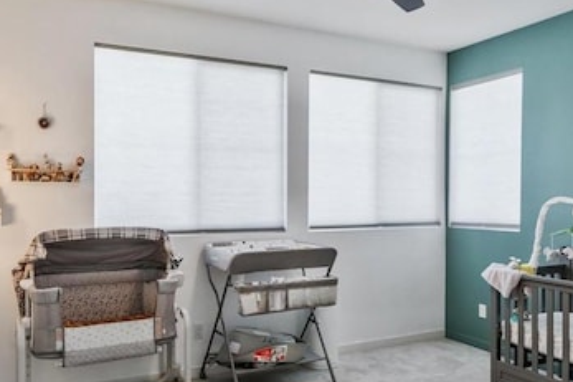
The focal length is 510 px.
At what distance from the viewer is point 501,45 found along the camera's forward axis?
4337mm

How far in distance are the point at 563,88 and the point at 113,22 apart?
10.6 ft

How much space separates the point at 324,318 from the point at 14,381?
2.12m

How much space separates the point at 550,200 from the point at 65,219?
3243 mm

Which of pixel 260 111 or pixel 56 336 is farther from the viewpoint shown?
pixel 260 111

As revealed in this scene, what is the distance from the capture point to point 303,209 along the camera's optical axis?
406 cm

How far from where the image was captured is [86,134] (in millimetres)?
3261

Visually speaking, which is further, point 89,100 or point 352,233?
point 352,233

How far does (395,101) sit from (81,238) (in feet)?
9.63

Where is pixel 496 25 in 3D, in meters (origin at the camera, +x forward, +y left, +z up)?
(4.09, -1.62, 1.28)

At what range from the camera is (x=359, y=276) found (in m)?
4.31

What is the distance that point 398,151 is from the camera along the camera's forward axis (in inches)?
182

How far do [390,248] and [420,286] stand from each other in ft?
1.62

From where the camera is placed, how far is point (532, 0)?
11.8ft

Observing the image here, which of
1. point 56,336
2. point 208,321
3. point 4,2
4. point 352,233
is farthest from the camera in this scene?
point 352,233

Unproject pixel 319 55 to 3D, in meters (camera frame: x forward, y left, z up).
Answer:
(4.16, -0.26, 1.09)

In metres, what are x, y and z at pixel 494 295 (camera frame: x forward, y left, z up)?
(3.41, -1.37, -0.70)

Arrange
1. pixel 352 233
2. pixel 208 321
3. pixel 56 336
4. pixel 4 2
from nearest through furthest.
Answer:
pixel 56 336 < pixel 4 2 < pixel 208 321 < pixel 352 233

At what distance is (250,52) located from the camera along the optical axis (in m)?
3.86

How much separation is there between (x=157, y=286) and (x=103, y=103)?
1329 mm

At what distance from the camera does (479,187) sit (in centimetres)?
453

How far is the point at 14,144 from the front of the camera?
3053 mm

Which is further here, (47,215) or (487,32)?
(487,32)
